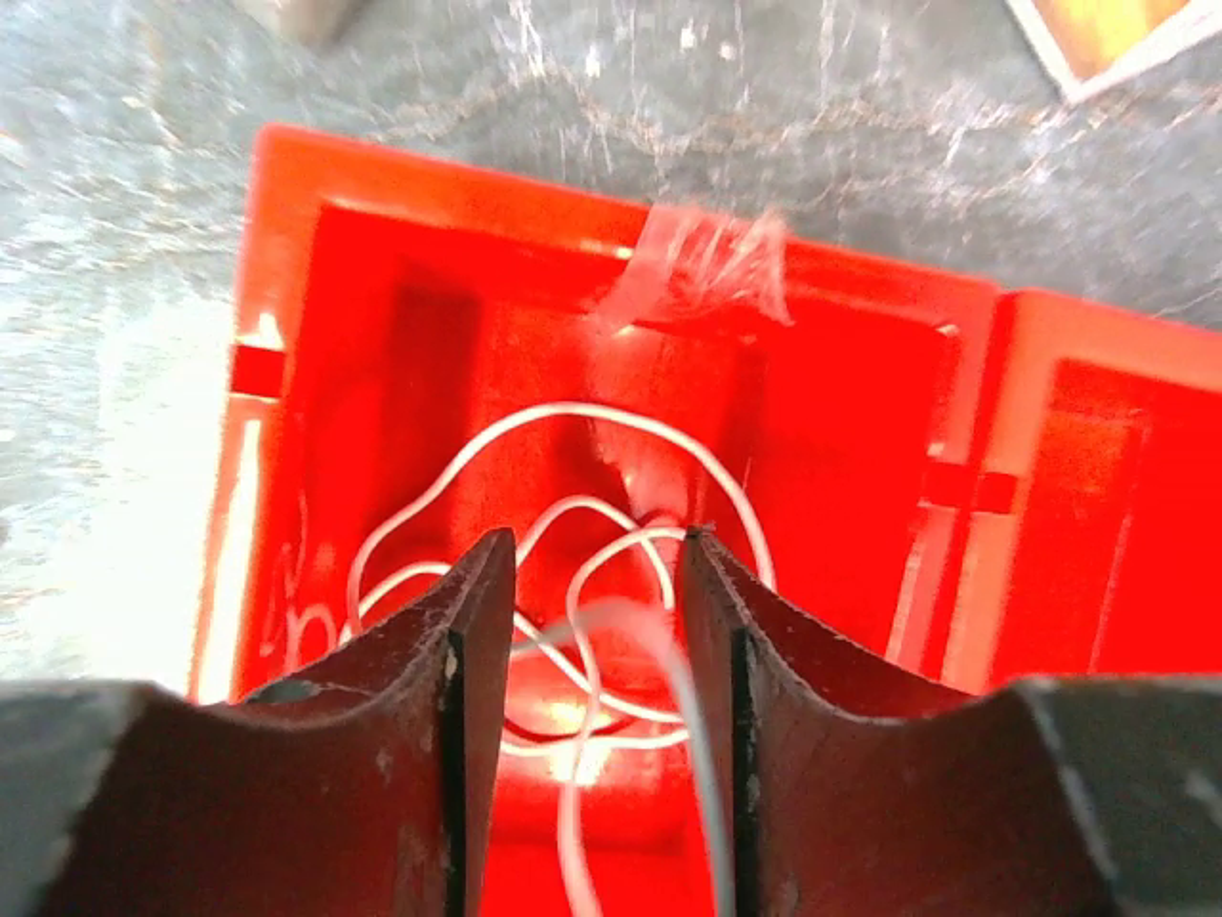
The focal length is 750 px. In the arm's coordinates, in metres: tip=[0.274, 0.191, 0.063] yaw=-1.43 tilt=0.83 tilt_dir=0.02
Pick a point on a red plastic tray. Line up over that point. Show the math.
Red plastic tray: pixel (974, 463)
Spot straight below the gripper: (574, 519)
Error right in the image: about 0.060 m
Error up in the image: about 0.019 m
Image right, in the arm's axes = (cos(yaw), sin(yaw)) = (cos(-1.43), sin(-1.43)) = (0.140, -0.990)
Image up, in the arm's axes = (-sin(yaw), cos(yaw)) = (0.990, 0.140)
Move = error right * image right + error up * image up = 0.060 * (0.140, -0.990) + 0.019 * (0.990, 0.140) = (0.027, -0.057) m
New position = tip + move = (0.274, 0.191) + (0.027, -0.057) = (0.301, 0.134) m
Length of the move = sqrt(0.027^2 + (-0.057)^2) = 0.063 m
Already lined up (within 0.02 m)? 0.063 >= 0.02, so no
